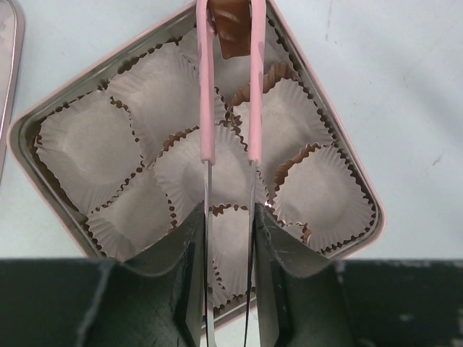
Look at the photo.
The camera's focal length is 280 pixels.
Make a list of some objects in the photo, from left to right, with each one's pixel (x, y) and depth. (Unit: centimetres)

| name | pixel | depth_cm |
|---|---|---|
| rectangular metal baking tray | [23, 133] | 17.6 |
| white paper cupcake liner | [90, 145] | 21.3 |
| white paper cupcake liner | [140, 215] | 22.0 |
| white paper cupcake liner | [160, 92] | 20.5 |
| white paper cupcake liner | [179, 170] | 21.1 |
| white paper cupcake liner | [229, 236] | 22.5 |
| white paper cupcake liner | [231, 74] | 19.6 |
| brown chocolate piece | [232, 18] | 14.5 |
| white paper cupcake liner | [291, 121] | 20.5 |
| white paper cupcake liner | [318, 191] | 22.1 |

